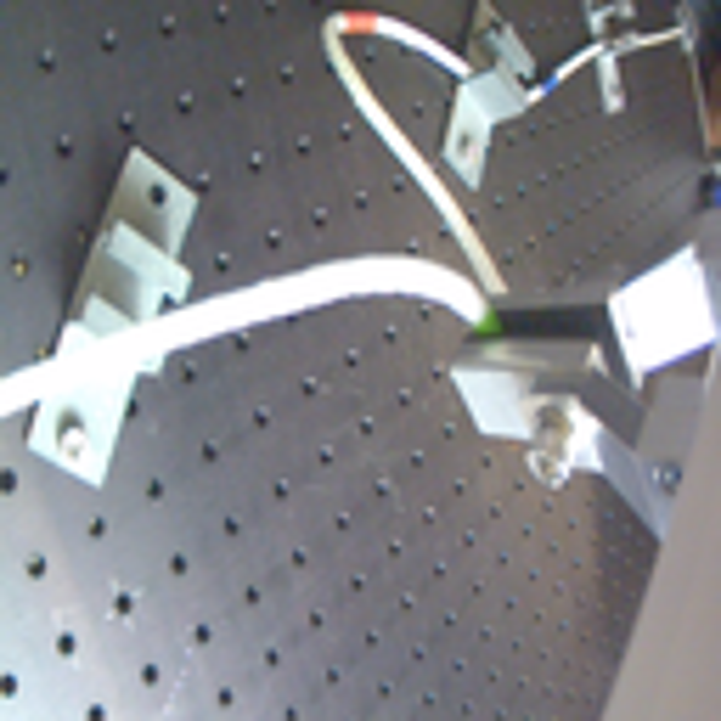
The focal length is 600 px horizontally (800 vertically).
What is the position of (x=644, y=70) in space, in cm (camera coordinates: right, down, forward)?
(25.6, -19.7, 47.1)

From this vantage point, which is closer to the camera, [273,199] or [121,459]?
[121,459]

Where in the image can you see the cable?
(267, 295)

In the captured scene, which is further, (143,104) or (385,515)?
(385,515)

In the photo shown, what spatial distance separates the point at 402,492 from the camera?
288mm

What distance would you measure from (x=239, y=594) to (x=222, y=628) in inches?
0.50

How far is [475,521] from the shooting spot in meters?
0.323

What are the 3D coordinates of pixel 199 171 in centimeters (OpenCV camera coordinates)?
(-6.1, -5.6, 22.3)

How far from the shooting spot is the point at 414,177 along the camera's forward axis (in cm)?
29.2

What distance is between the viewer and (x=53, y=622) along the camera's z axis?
18.8 cm

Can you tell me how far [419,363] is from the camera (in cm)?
29.5

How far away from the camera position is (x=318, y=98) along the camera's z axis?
256 mm

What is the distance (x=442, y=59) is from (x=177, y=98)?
5.68 inches

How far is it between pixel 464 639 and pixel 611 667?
0.197m

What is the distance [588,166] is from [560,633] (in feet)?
0.814

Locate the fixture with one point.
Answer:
(109, 306)

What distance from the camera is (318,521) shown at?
0.258 m

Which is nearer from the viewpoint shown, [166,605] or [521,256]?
[166,605]

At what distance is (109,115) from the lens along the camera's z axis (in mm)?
199
